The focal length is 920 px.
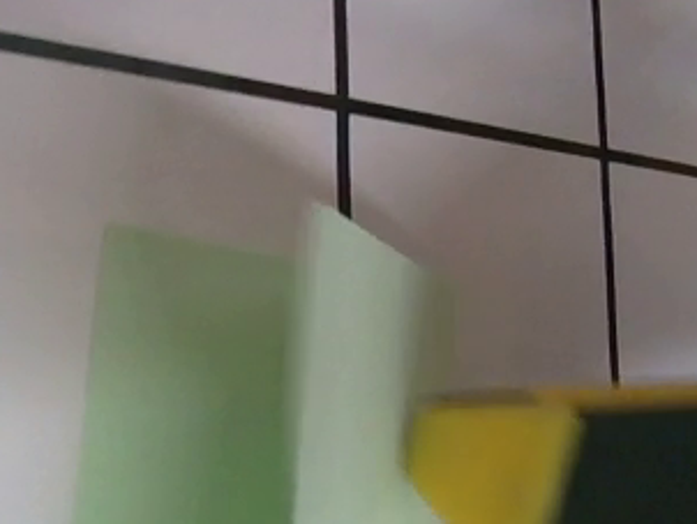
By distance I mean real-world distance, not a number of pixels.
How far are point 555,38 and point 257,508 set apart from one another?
0.161 m

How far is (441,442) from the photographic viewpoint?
0.586 ft

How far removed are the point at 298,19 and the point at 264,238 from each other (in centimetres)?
5.2

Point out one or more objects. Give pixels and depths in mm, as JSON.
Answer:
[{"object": "paper", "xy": [190, 400], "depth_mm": 183}]

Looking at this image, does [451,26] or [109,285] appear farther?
[451,26]

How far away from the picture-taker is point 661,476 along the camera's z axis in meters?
0.151

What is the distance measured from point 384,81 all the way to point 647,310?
11.7cm

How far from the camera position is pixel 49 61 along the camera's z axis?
0.170 meters

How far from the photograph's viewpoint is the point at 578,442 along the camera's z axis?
0.515ft

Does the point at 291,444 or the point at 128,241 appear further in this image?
the point at 291,444

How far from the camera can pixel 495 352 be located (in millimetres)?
242

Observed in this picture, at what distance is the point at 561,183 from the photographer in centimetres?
26.6

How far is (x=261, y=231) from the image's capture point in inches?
7.80

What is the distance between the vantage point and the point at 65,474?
0.164 metres

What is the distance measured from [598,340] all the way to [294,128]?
0.386ft

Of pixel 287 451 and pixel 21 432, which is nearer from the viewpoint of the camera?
pixel 21 432

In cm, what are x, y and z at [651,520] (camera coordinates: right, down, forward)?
(4.8, 4.1, 15.0)

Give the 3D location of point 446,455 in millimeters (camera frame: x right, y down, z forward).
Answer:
(18, 37, 177)
